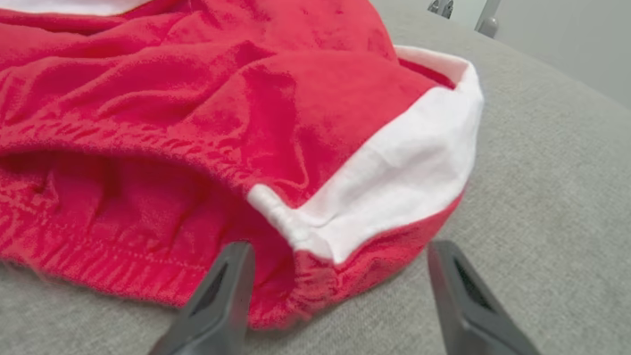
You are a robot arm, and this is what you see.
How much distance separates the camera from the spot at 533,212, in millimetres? ~214 mm.
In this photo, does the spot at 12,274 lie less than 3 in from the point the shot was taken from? No.
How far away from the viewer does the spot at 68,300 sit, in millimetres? ~118 mm.
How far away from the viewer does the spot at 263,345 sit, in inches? ~4.8 in.
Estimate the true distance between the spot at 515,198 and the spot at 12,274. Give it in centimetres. ~21.3 cm.
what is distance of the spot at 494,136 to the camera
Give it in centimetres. ~27.6 cm.
